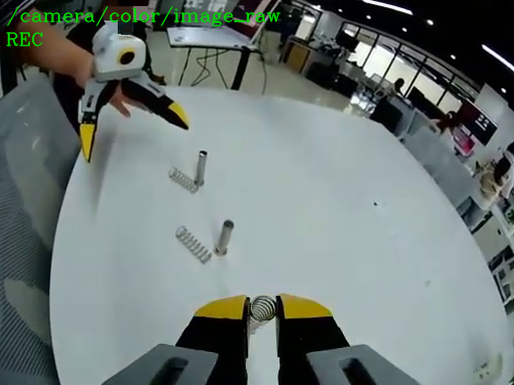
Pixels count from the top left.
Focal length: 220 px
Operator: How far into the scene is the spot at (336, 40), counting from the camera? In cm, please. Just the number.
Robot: 406.0
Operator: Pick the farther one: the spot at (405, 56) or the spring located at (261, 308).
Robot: spot at (405, 56)
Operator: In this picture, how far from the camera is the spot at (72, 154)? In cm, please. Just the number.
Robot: 28.4
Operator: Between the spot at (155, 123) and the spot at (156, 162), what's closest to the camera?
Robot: spot at (156, 162)
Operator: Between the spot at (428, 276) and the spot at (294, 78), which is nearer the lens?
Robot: spot at (428, 276)
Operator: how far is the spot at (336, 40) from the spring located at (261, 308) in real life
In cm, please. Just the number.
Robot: 578.6
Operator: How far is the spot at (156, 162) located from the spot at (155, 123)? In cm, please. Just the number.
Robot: 13.4
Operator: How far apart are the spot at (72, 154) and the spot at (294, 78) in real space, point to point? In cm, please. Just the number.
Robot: 477.3
